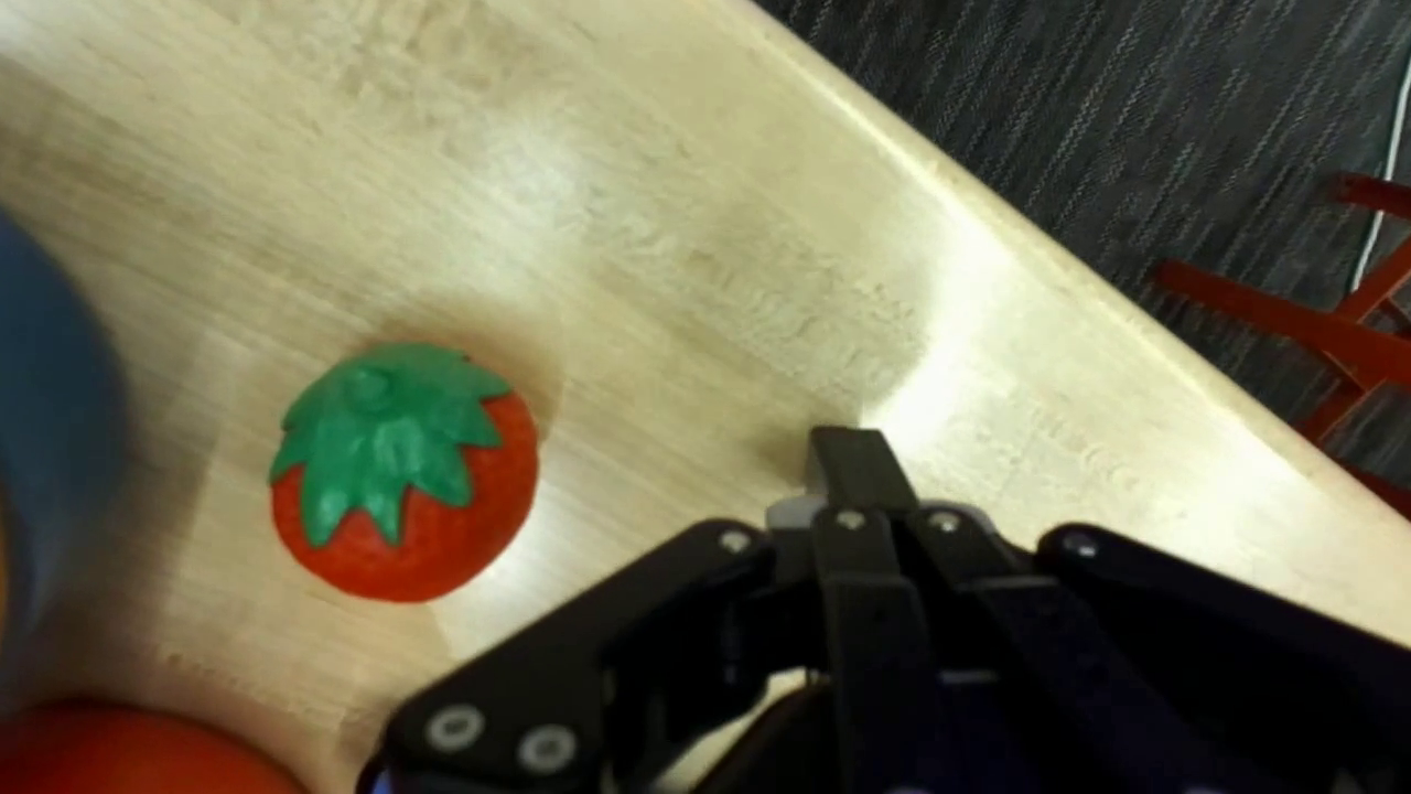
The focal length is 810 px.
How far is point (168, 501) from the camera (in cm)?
16.9
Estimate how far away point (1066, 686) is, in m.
0.085
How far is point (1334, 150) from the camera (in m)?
1.189
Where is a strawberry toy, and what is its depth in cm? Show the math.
Location: (404, 472)
Endpoints: (373, 597), (436, 346)
Apparent span = √((436 − 373)² + (597 − 346)²) = 259 px
Physical span ≈ 4.3 cm
Distance from the camera = focal length × physical span / apparent span = 810 × 4.3 / 259 = 13.4 cm
